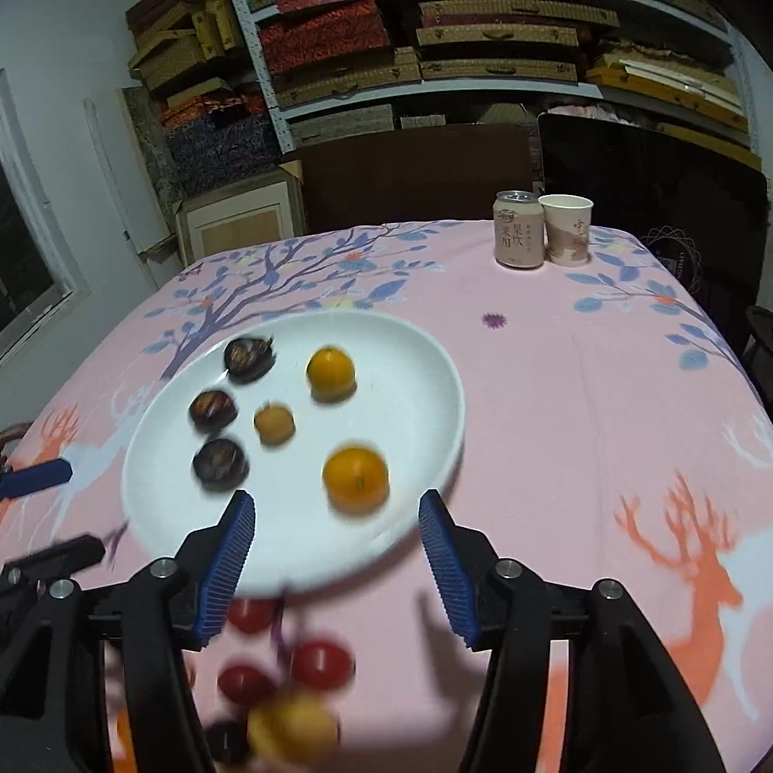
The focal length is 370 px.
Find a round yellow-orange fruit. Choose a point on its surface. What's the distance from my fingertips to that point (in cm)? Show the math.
Where the fingertips would meet: pixel (341, 506), depth ≈ 12.9 cm
Round yellow-orange fruit: pixel (354, 473), depth ≈ 19.1 cm
Forward = object depth - fingertip depth = 19.1 - 12.9 = 6.2 cm
Right of the fingertips ≈ 0.7 cm
Down from the fingertips ≈ -0.1 cm
Distance = sqrt(forward^2 + right^2 + down^2) = sqrt(6.2^2 + 0.7^2 + (-0.1)^2) = 6.2 cm
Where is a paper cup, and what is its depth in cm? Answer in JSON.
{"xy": [565, 213], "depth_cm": 32.6}
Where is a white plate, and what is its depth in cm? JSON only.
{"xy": [407, 406], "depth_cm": 26.3}
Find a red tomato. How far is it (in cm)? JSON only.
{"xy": [321, 664], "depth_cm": 13.7}
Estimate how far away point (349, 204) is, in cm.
121.4
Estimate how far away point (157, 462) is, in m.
0.27
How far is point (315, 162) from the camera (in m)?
1.14
